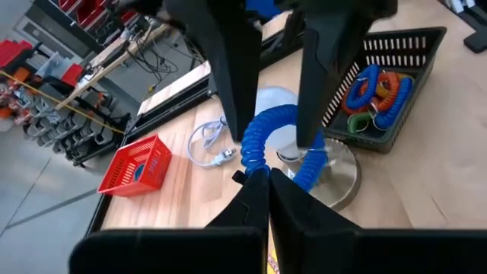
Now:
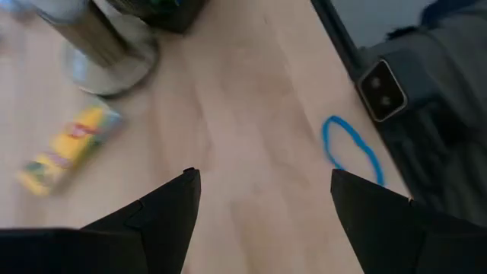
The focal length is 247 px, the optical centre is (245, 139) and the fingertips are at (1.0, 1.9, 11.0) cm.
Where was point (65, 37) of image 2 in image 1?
[289, 168]
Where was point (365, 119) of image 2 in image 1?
out of view
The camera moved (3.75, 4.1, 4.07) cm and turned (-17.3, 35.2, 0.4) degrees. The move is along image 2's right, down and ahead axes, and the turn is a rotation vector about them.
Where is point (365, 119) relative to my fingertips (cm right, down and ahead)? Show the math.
Same point in image 1: out of view, so can't triangulate
Depth ≈ 22.9 cm
Right of the camera = (x - centre x) × depth / focal length = (365 - 245) × 22.9 / 247 = 11.1 cm
Down from the camera = (y - centre y) × depth / focal length = (119 - 139) × 22.9 / 247 = -1.9 cm
Offset = (right, down, depth) - fingertips = (11.1, -1.9, 22.9) - (1.0, 1.9, 11.0) = (10.1, -3.8, 11.9) cm
Between the fingers? no
